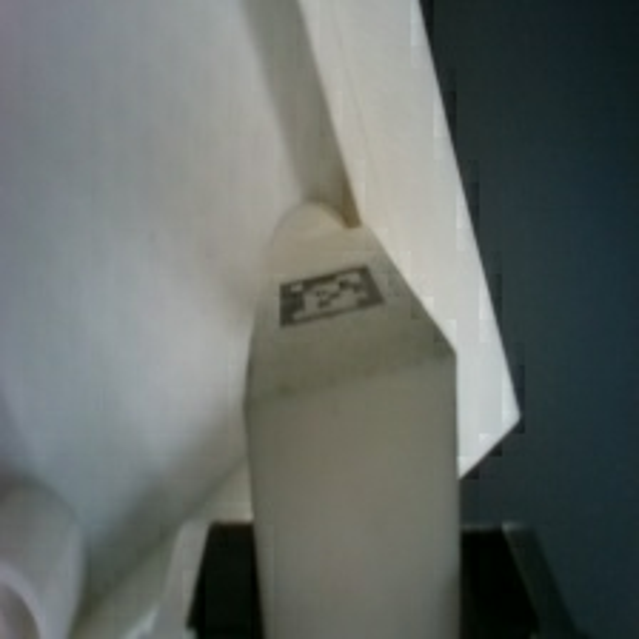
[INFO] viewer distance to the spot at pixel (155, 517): 16.2 cm.
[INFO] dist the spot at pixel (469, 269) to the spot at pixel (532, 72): 5.0 cm.
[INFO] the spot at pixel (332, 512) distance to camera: 6.4 cm.
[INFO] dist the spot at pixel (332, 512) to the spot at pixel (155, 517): 11.8 cm.
